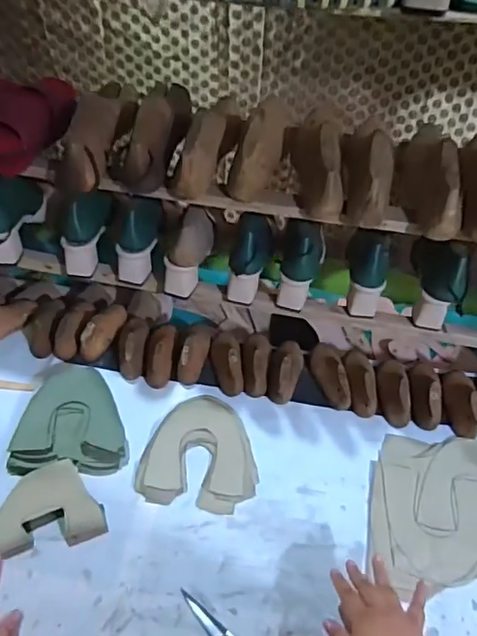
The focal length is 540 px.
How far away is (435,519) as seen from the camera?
0.772m

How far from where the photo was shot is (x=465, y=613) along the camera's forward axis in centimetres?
68.4

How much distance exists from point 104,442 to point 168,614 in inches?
10.77

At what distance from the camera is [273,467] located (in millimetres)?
826

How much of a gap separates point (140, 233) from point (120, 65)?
36.9cm

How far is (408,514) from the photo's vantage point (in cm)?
77.7

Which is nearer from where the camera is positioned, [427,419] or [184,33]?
[427,419]

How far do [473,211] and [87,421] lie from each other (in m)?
0.634

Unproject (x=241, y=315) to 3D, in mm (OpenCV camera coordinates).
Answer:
(6, -4, 1252)

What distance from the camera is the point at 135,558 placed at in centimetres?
71.0

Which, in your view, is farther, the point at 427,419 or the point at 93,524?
the point at 427,419

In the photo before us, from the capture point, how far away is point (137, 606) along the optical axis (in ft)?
2.186

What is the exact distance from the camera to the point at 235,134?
33.79 inches

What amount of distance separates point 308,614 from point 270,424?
0.984ft

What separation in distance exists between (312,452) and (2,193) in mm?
650

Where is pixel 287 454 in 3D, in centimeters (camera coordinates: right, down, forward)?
(7.8, 21.8, 84.4)

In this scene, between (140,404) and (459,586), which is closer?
(459,586)

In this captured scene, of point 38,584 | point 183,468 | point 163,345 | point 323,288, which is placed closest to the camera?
point 38,584

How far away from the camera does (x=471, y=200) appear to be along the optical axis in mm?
753

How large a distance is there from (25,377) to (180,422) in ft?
0.988

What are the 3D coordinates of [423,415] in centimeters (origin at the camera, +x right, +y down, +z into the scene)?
(30.2, 16.2, 88.3)

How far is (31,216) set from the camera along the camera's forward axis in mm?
1012

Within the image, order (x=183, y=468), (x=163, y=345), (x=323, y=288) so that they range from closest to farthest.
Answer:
1. (x=183, y=468)
2. (x=163, y=345)
3. (x=323, y=288)
